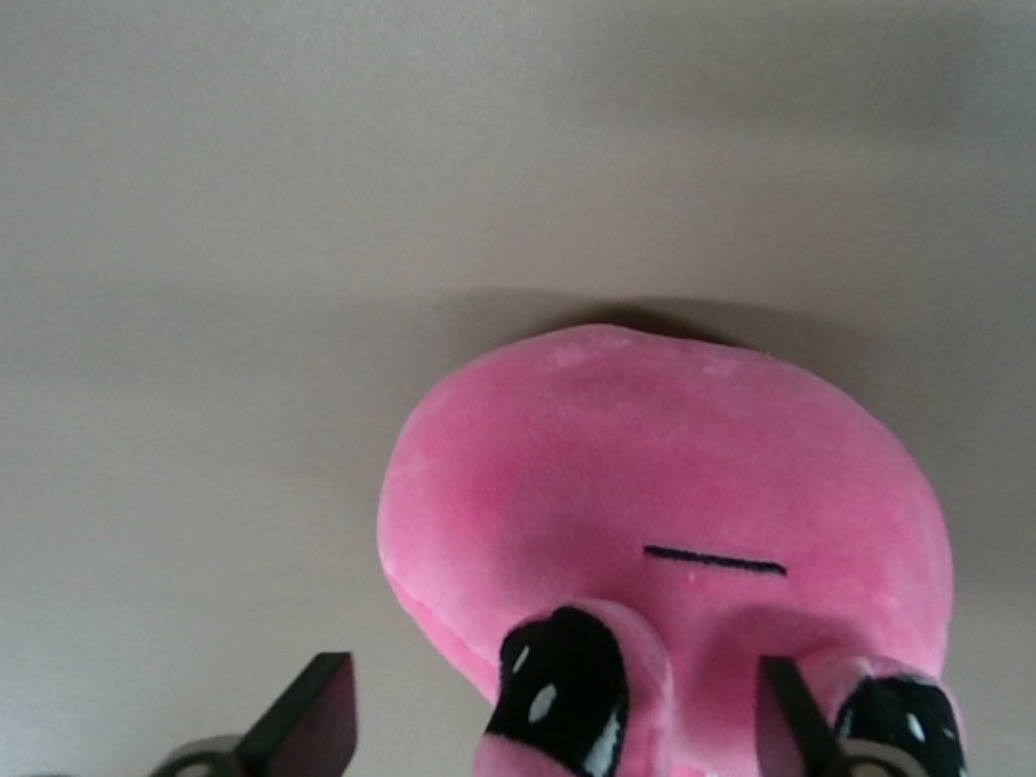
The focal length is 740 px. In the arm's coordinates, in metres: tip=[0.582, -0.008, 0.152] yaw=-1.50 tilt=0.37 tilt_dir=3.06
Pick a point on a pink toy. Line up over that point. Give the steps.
Pink toy: at (623, 511)
Spot straight below the gripper: (554, 703)
Error right in the image ≈ 0.015 m
Error up in the image ≈ 0.024 m
Image right, in the arm's axes = (cos(yaw), sin(yaw)) = (cos(-1.50), sin(-1.50)) = (0.071, -0.997)
Image up, in the arm's axes = (-sin(yaw), cos(yaw)) = (0.997, 0.071)
Move = error right * image right + error up * image up = 0.015 * (0.071, -0.997) + 0.024 * (0.997, 0.071) = (0.025, -0.013) m
Goal = tip + move = (0.582, -0.008) + (0.025, -0.013) = (0.607, -0.021) m
Distance to move = sqrt(0.025^2 + (-0.013)^2) = 0.028 m
Lined up before the move (within 0.02 m)? 0.028 >= 0.02, so no
